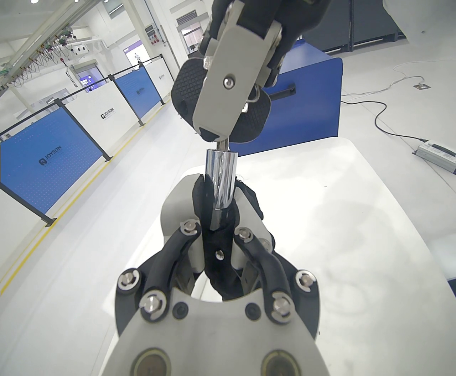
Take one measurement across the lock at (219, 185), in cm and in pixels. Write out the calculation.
Real size ~ 3.6 cm
Opposite edges: (217, 210), (222, 150)
Apparent size = sqrt((222 - 217)**2 + (210 - 150)**2) = 60 px
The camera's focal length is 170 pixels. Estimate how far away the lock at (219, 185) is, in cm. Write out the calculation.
Depth = focal length * real size / apparent size = 170 * 3.6 / 60 = 10.2 cm
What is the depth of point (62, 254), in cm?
162.3
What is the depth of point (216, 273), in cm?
11.0
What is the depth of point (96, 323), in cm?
99.3
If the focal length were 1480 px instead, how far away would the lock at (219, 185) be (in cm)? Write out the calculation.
Depth = focal length * real size / apparent size = 1480 * 3.6 / 60 = 88.8 cm
